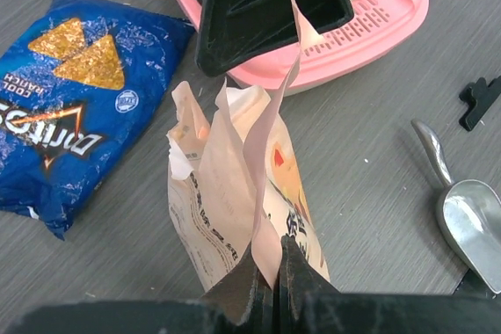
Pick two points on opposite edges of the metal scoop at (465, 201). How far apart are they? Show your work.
Real size ≈ 7.7 cm
Edge pixels: (437, 216), (491, 189)
Size in pixels = √((491 - 437)² + (216 - 189)²) = 60 px
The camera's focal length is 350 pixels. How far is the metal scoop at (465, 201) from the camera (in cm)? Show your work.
Distance from the camera = focal length · real size / size in pixels = 350 · 7.7 / 60 = 44.9 cm
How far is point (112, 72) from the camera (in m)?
0.404
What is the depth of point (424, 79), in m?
0.490
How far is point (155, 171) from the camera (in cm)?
41.9
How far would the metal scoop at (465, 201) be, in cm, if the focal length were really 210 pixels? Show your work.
Distance from the camera = focal length · real size / size in pixels = 210 · 7.7 / 60 = 26.9 cm
